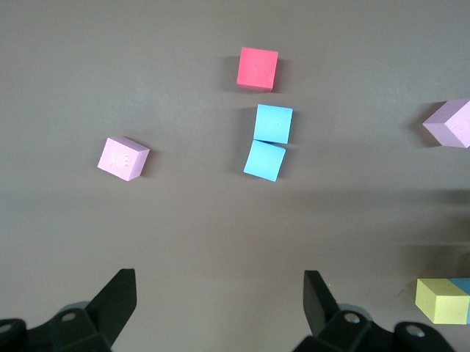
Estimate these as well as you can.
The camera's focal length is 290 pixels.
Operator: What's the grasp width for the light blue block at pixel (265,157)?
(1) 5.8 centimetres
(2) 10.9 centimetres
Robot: 1
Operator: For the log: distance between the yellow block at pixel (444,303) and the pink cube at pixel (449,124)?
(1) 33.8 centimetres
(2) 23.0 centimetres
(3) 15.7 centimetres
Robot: 1
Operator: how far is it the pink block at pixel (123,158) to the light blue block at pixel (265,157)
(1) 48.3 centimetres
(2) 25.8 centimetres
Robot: 2
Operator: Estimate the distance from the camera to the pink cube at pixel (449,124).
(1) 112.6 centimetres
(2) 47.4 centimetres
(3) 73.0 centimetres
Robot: 2
